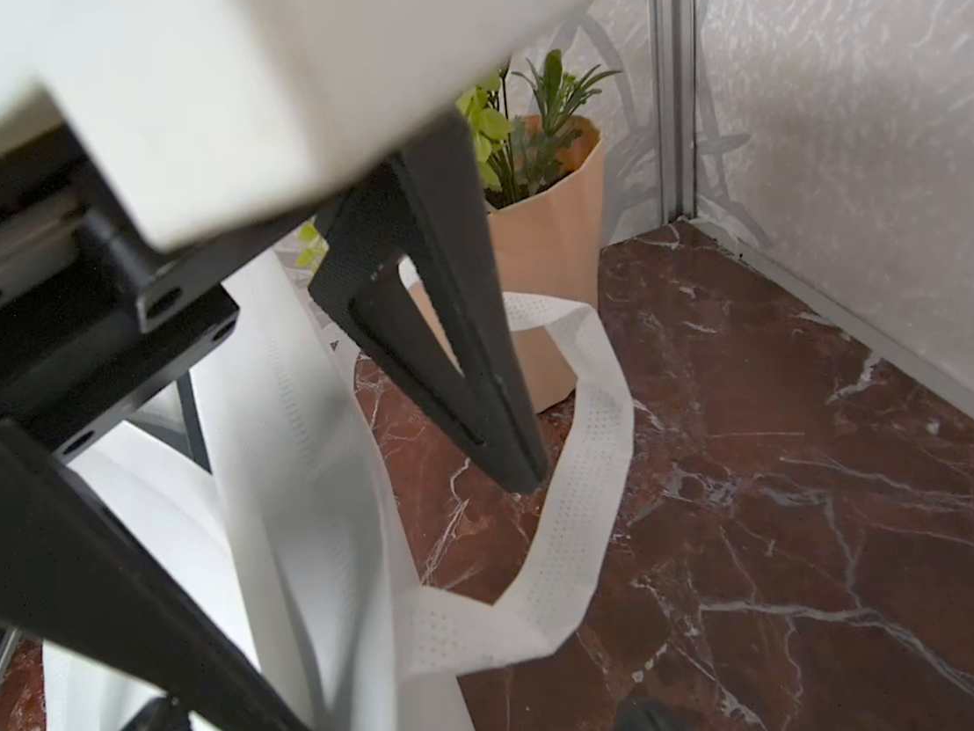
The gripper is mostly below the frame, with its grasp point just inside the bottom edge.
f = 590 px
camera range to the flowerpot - 16 inches
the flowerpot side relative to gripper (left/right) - right
